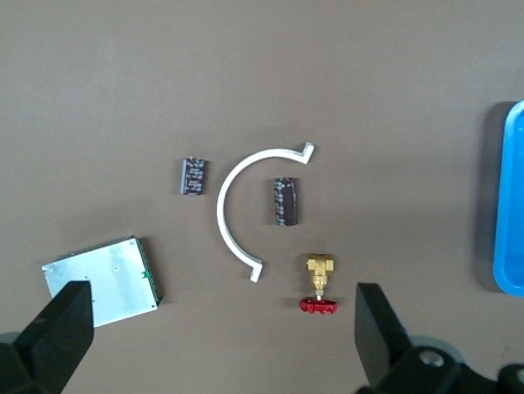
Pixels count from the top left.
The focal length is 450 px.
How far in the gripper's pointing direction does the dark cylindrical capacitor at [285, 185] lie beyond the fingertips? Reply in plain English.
17 inches from the fingertips.

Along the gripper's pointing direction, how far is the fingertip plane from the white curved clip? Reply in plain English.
17 inches forward.

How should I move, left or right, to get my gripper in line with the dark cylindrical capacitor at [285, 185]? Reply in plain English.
Right, no doubt.

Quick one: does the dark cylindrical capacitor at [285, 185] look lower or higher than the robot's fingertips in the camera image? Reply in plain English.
In the camera image, the dark cylindrical capacitor at [285, 185] appears higher than the robot's fingertips.

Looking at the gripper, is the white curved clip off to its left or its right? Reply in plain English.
right

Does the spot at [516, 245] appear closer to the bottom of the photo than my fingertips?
No.

